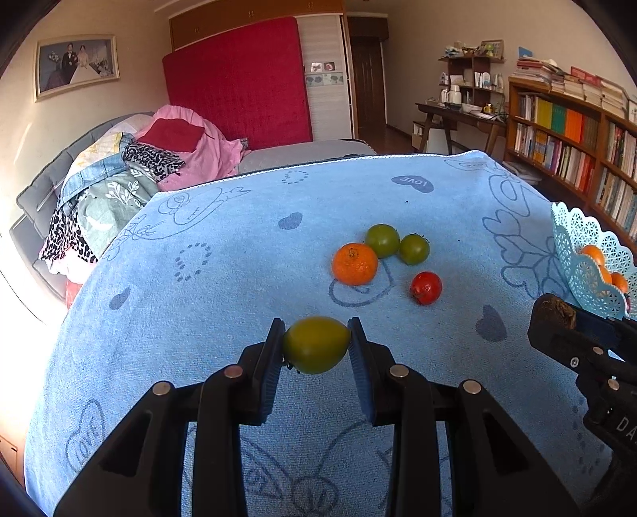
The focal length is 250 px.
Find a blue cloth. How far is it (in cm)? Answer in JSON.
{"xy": [193, 282], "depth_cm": 23.3}
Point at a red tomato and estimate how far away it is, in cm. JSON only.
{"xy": [425, 288], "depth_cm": 18.1}
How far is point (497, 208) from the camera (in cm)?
28.9
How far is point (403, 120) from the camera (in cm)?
374.7
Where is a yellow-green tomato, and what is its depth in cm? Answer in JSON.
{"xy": [315, 343], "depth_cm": 10.2}
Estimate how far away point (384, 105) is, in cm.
452.6
